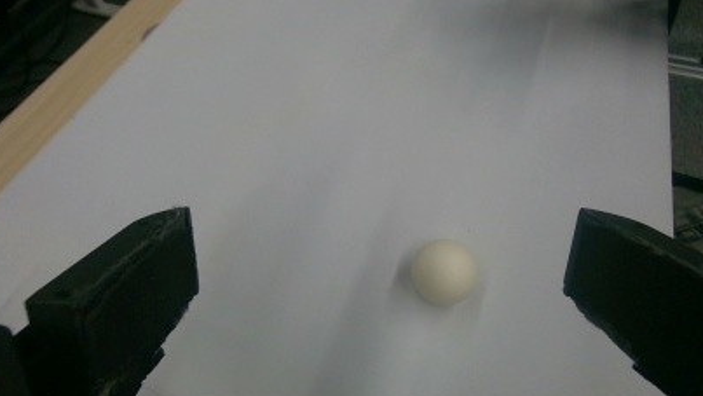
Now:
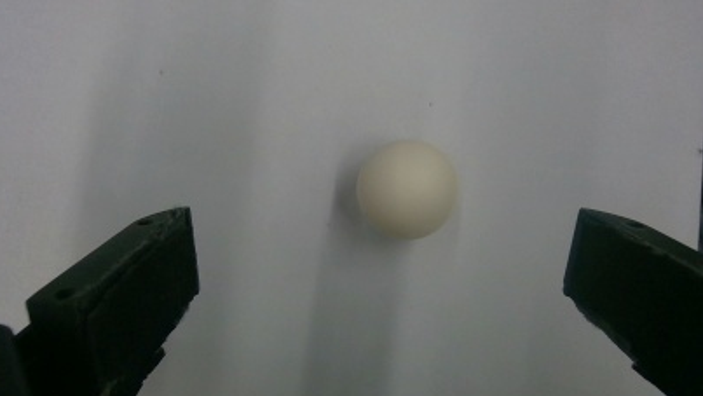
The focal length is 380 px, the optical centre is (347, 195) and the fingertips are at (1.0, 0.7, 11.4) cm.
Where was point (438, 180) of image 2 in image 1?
[466, 266]
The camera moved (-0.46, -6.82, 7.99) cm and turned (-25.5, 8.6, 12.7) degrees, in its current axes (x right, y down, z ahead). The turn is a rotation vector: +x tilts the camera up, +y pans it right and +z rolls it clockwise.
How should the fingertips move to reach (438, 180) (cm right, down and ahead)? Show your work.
In image 1: (466, 266)
Lens distortion: small
Without the rotation = (466, 266) rotated by (25.5, -8.6, -12.7) degrees = (401, 73)
Parallax in y = 73 − 180 = -107 px
Pixels from centre = 73 − 195 = -122 px
Depth = (focal length × move down − pixels from centre × move ahead) ÷ parallax = (380 × (-6.82) − (-122) × 7.99) ÷ (-107) = (-2591.6 − (-974.78)) ÷ (-107) = -1616.82 ÷ (-107) = 15.1 cm
Right of the camera = (x − centre x) × depth ÷ focal length = (438 − 347) × 15.1 ÷ 380 = 3.6 cm
Down from the camera = (y − centre y) × depth ÷ focal length = (180 − 195) × 15.1 ÷ 380 = -0.6 cm
From the fingertips = (right, down, depth) − fingertips = (3.6, -0.6, 15.1) − (1.0, 0.7, 11.4) = (2.6, -1.3, 3.7) cm
Between the fingers? no
